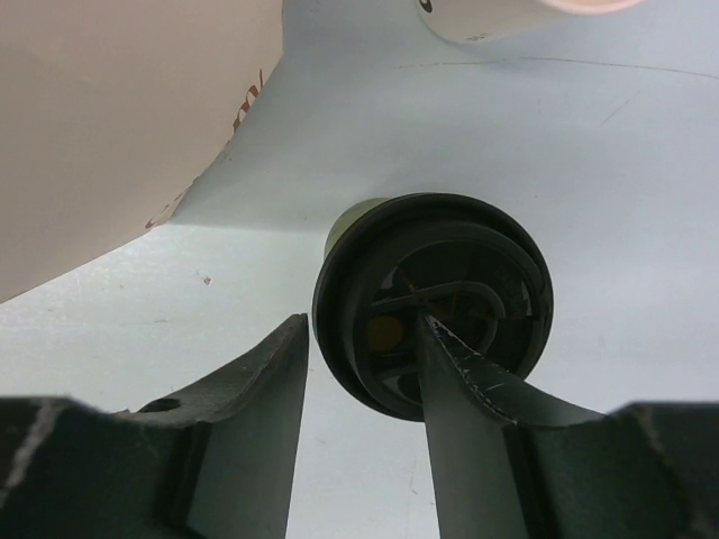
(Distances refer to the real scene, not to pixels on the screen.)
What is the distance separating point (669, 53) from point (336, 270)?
26.7cm

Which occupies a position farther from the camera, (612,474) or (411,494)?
(411,494)

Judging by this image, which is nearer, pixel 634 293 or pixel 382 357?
pixel 382 357

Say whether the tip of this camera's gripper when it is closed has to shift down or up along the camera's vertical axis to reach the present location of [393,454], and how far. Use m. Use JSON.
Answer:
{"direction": "down", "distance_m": 0.113}

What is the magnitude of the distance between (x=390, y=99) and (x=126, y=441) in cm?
23.9

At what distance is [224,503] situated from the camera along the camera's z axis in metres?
0.065

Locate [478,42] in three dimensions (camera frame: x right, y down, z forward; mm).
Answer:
(60, -123, 232)

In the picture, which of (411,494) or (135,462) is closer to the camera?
(135,462)

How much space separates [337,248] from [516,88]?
0.577 ft

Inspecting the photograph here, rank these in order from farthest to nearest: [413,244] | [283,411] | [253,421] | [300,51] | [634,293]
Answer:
[634,293]
[300,51]
[413,244]
[283,411]
[253,421]

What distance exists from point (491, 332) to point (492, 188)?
142 millimetres

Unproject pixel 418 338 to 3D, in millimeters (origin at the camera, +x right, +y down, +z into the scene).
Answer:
(16, 20, 131)

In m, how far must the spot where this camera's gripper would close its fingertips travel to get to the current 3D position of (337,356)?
0.018

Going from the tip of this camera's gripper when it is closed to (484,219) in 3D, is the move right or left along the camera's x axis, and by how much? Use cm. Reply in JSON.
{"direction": "right", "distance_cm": 4.4}

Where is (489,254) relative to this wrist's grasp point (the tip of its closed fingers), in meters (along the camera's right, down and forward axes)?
(0.044, -0.023, 0.002)

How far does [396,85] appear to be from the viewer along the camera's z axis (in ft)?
0.808

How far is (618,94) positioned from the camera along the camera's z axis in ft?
0.891

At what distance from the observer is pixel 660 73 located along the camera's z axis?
0.894ft

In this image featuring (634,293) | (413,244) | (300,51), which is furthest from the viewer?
(634,293)

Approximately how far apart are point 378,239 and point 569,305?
8.37 inches

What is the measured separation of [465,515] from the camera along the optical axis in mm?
75

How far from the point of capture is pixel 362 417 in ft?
0.986

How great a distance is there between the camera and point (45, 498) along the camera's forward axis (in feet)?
0.103

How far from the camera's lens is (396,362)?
0.156 metres

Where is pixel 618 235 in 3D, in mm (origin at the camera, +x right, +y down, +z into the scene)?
(174, -26, 298)

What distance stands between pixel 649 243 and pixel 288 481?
1.001ft

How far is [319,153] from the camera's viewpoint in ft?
0.816
